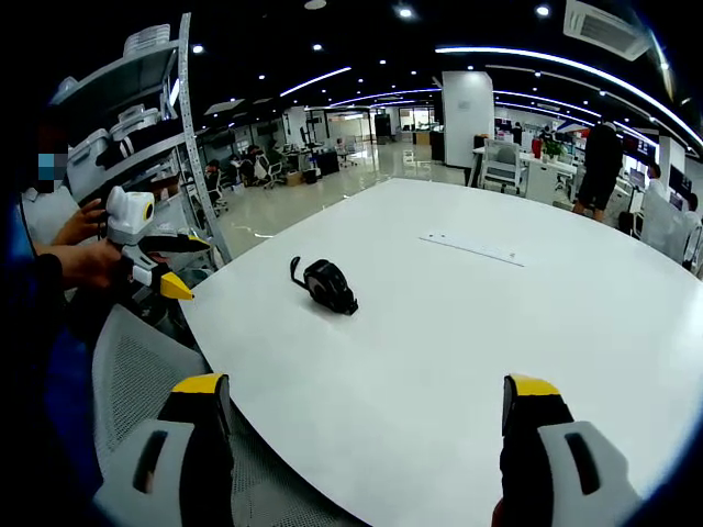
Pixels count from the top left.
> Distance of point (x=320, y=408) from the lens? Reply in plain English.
From where the picture was taken, point (x=320, y=408) is about 27.2 cm away.
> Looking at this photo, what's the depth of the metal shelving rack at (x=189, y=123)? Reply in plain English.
The estimated depth of the metal shelving rack at (x=189, y=123) from the camera is 68.2 cm.
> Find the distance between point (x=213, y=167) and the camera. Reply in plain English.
The distance between the lens and point (x=213, y=167) is 397.9 cm.
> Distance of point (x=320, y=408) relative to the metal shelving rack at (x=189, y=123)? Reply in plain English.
Taking depth into account, the metal shelving rack at (x=189, y=123) and point (x=320, y=408) are 118.7 cm apart.
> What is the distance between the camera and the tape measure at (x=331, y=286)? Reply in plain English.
The camera sees the tape measure at (x=331, y=286) at a depth of 39.9 cm.
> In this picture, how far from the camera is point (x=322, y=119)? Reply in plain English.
Point (x=322, y=119) has a depth from the camera of 537.4 cm.
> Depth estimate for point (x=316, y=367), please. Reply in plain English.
In this image, the depth of point (x=316, y=367) is roughly 33.0 cm.
